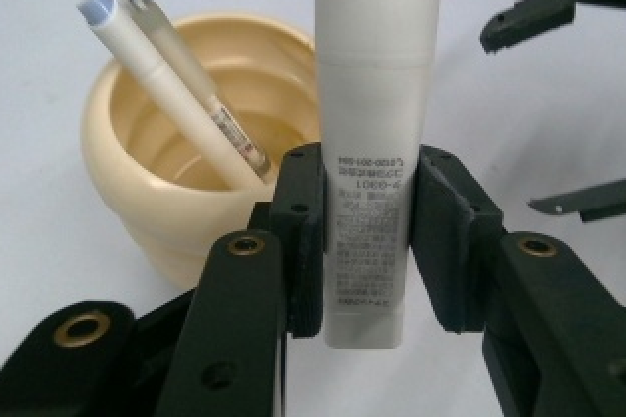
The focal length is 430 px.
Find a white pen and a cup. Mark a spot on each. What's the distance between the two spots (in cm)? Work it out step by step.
White pen: pixel (112, 24), depth: about 13.5 cm
Cup: pixel (170, 200), depth: about 13.2 cm
Gap in the image plane: about 5.8 cm
Depth gap = 13.5 - 13.2 = 0.3 cm
Straight-line distance = sqrt(gap in the image plane^2 + depth gap^2) = sqrt(5.8^2 + 0.3^2) = 5.8 cm
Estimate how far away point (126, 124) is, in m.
0.155
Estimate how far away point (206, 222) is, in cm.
13.2
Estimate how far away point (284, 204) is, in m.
0.082
